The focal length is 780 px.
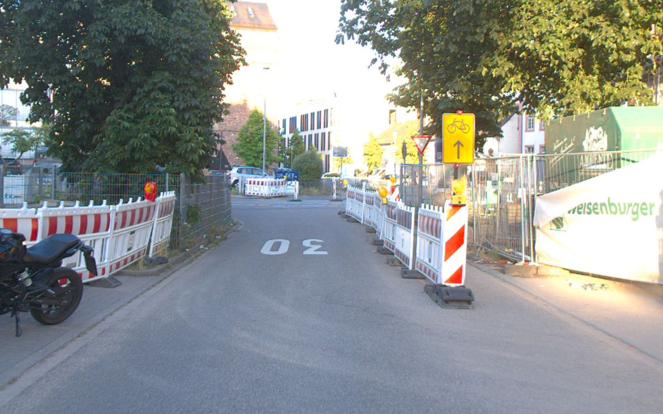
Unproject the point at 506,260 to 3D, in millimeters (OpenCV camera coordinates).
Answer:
(3384, 975, 15131)

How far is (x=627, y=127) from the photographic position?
11.9 metres

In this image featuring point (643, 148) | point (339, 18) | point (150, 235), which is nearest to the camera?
point (643, 148)

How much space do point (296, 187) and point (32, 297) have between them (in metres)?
40.0

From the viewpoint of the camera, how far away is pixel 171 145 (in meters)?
15.9

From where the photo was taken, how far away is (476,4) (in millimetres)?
14550

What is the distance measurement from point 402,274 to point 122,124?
6.21 metres

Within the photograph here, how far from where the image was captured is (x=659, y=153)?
11447 mm

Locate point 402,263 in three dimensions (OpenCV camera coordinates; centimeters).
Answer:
(131, 100, 1452)

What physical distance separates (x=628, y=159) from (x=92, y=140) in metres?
11.8

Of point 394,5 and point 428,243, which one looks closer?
point 428,243

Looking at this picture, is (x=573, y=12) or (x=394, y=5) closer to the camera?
(x=573, y=12)

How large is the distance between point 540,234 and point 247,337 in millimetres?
7447

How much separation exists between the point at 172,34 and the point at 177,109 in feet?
4.76

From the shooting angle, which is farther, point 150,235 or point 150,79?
point 150,79

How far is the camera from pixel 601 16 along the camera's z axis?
13748 mm

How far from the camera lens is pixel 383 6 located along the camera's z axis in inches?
626

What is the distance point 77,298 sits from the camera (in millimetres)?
8224

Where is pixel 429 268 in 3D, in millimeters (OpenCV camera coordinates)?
(1486, 899, 11928)

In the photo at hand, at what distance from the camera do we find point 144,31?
14979mm

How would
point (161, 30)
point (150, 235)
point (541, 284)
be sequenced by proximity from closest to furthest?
point (541, 284) < point (150, 235) < point (161, 30)

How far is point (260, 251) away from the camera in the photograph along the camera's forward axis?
645 inches

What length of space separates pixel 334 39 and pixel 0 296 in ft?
36.2
